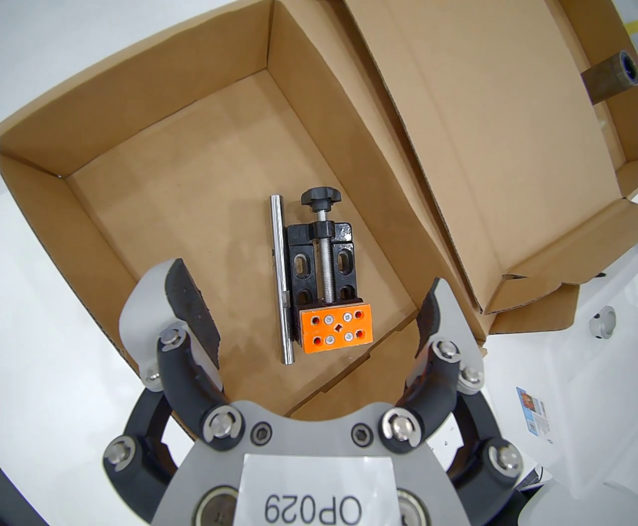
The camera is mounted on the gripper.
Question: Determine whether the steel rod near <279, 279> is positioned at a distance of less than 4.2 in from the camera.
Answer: No.

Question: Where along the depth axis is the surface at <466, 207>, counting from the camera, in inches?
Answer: The surface at <466, 207> sits about 7.9 in away.

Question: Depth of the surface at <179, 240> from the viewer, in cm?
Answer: About 20.3 cm.

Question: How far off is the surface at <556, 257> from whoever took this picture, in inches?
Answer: Estimated at 8.4 in.

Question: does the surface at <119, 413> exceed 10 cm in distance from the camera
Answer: Yes.

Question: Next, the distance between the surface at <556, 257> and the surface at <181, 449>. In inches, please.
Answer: 15.6 in

